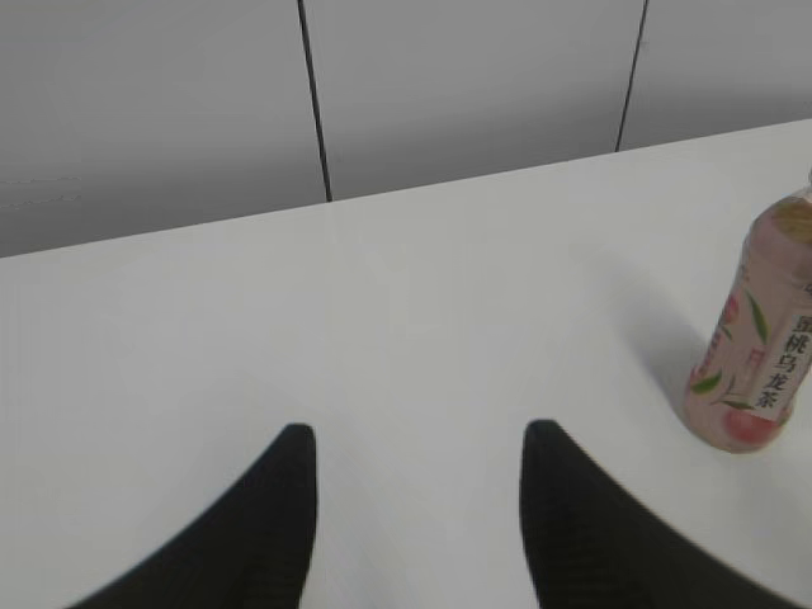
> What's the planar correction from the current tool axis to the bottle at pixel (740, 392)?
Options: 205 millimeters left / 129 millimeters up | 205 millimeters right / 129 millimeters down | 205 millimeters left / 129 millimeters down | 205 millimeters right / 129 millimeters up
205 millimeters right / 129 millimeters down
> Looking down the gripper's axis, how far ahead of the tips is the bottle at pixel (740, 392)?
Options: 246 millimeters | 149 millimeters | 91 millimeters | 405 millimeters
246 millimeters
